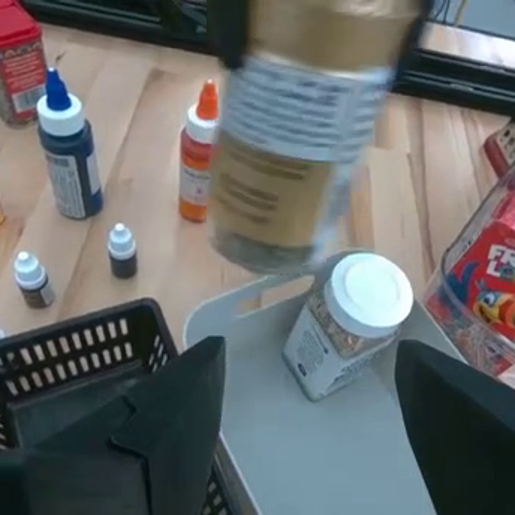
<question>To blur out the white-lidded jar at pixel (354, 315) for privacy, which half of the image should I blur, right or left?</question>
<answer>right</answer>
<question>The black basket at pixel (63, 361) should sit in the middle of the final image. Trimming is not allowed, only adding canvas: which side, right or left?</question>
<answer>left</answer>
